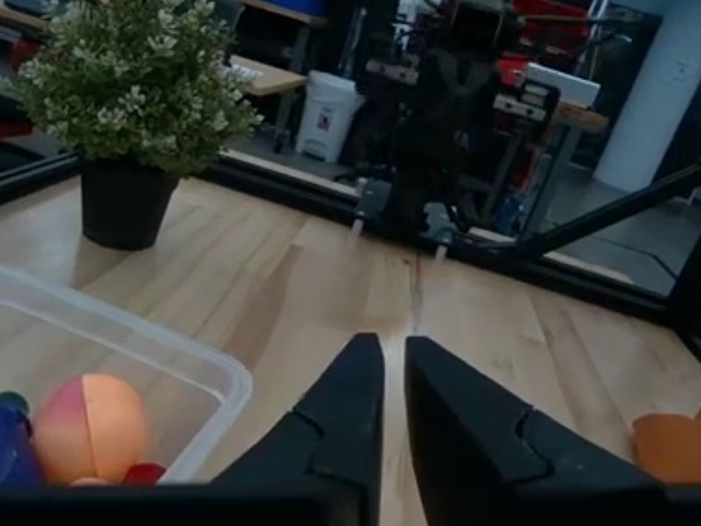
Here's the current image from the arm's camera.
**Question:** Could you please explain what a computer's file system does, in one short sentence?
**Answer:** It organizes how data is stored, named and retrieved on a storage device.

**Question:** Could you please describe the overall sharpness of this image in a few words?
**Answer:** Somewhat soft and blurry

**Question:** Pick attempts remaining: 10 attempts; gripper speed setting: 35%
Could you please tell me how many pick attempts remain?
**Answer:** 10 attempts

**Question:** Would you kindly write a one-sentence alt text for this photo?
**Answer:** A dark gripper points across a wooden tabletop with a potted plant and a clear plastic bin on the left.

**Question:** Which direction and how far sideways to align the fingertips with the red-peach round fruit at [90, 426]? Reply in plain English.
**Answer:** Looks like 121mm left.

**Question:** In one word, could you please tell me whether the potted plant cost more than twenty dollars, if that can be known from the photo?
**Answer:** Unknown

